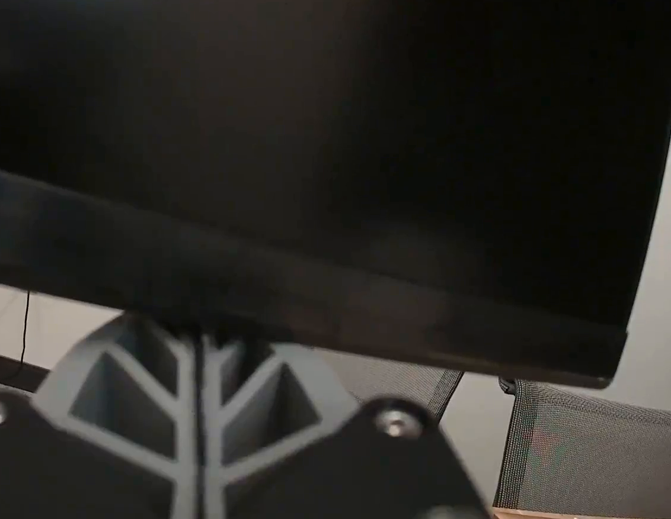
When pixel x=243, y=12 and pixel x=560, y=310 are compared by distance to the camera, the closer is pixel x=243, y=12.
From the viewpoint of this photo, pixel x=535, y=475 is 0.80 metres away.
Checking pixel x=341, y=87 against pixel x=42, y=204, the farther from the camera turns out to be pixel x=341, y=87.
From where the picture was taken, pixel x=341, y=413 is about 0.08 metres away.
